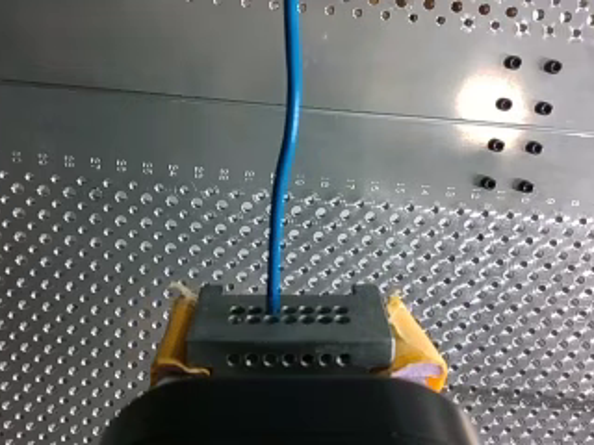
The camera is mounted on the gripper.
What's the range from the camera to the surface at (544, 317)? Report lengths in metres.
=> 0.483m
what depth is the surface at (90, 154) at
Report lengths in metres.
=> 0.430m
How far is the surface at (54, 99) from where the picture was taken? Report lengths in metres.
=> 0.417m
Guess how far the surface at (4, 193) is from the lens. Report lengths in metres.
=> 0.436m
Range to the surface at (416, 206)? Report lengths in metres.
=> 0.451m
